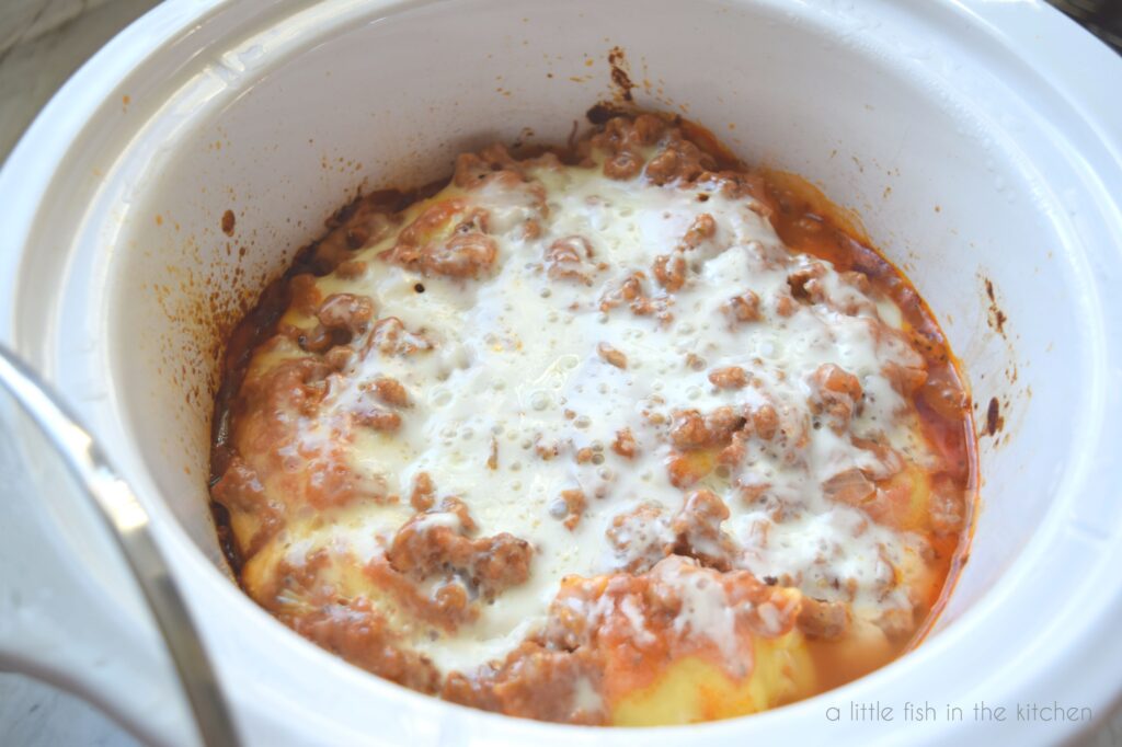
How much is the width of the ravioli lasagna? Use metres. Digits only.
0.205
